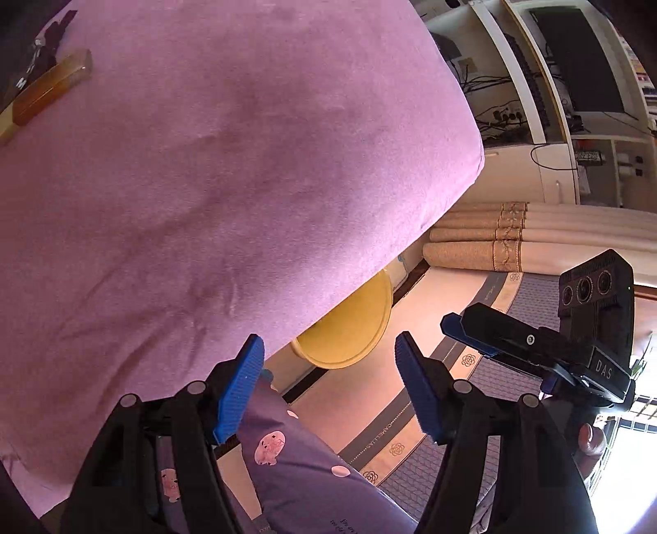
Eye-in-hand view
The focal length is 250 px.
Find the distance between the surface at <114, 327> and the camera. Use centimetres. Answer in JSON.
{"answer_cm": 13.0}
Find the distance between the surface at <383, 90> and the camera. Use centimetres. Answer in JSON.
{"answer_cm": 23.4}
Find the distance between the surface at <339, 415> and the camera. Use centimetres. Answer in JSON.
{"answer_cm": 63.3}
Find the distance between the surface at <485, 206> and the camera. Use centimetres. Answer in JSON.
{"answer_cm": 90.3}
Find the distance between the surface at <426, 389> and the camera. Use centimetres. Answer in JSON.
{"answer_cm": 7.9}
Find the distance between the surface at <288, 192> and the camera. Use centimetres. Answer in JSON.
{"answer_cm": 19.2}
